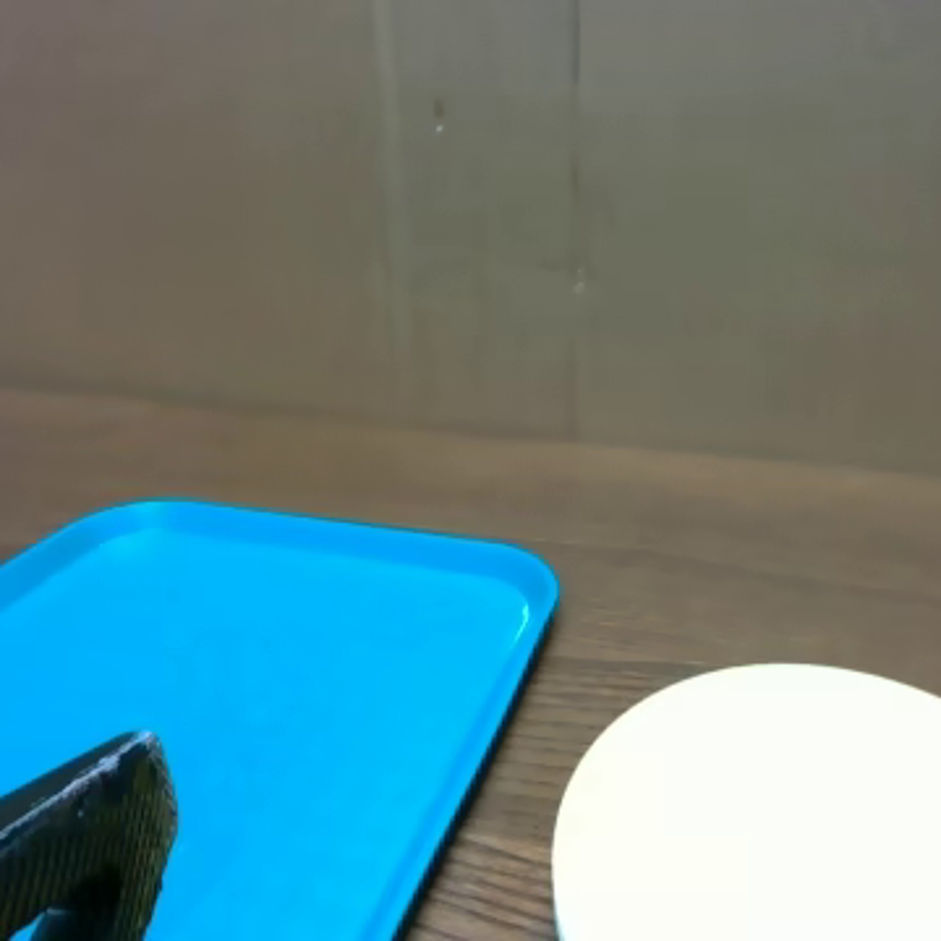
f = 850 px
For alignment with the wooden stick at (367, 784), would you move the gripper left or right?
No wooden stick in view, so I can't say.

Is the tray at (139, 691) less than 6 in from where the fingers end? Yes or no?
no

Point to a plate.
(777, 795)

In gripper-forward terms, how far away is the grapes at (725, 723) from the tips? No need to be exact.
I can't find the grapes in this picture.

